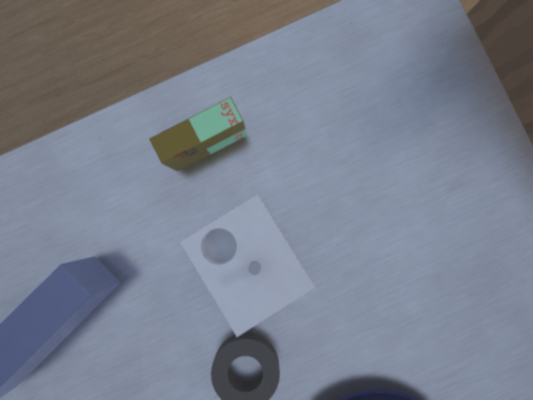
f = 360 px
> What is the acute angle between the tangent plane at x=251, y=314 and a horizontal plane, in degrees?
approximately 0 degrees
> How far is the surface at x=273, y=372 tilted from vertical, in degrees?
approximately 90 degrees
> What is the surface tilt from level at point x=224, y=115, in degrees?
approximately 0 degrees
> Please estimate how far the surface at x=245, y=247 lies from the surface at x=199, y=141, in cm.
approximately 10 cm
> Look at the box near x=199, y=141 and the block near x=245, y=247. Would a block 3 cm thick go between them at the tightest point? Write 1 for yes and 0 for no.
1
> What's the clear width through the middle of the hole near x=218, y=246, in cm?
approximately 3 cm
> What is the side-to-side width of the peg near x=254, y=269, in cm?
approximately 1 cm
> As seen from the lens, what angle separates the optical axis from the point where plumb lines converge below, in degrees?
approximately 3 degrees
